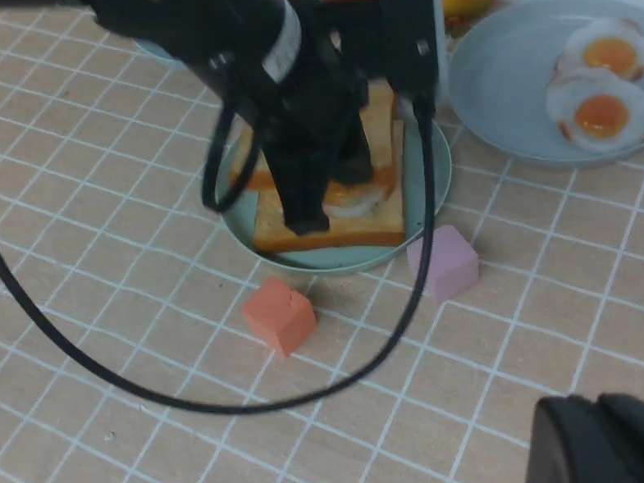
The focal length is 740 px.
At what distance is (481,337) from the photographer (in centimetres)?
51.0

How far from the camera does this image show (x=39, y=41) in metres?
0.792

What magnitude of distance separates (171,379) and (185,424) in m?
0.038

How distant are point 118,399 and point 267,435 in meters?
0.116

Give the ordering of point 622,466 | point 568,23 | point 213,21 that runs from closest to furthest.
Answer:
point 622,466, point 213,21, point 568,23

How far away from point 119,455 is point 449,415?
225 mm

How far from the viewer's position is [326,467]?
0.474 m

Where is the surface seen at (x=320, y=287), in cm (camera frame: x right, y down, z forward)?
(-0.1, 3.4, 55.5)

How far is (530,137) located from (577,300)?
151 millimetres

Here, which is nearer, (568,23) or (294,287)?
(294,287)

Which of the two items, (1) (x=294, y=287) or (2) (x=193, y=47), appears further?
(1) (x=294, y=287)

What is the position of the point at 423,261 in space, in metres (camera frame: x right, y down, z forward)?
(0.069, 0.013, 0.506)

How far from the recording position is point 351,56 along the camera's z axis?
43.1cm

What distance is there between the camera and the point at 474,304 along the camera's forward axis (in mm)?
526

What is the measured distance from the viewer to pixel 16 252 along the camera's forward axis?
0.624 m

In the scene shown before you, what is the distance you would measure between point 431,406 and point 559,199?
0.629ft

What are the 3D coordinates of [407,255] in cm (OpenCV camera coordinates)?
(6.4, 1.1, 55.8)

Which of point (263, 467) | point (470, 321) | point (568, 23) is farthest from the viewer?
point (568, 23)

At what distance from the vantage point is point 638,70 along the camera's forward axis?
0.615 m

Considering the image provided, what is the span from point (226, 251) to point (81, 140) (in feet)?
0.678

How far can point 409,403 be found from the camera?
1.610 feet

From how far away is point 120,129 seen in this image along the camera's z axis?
27.23 inches
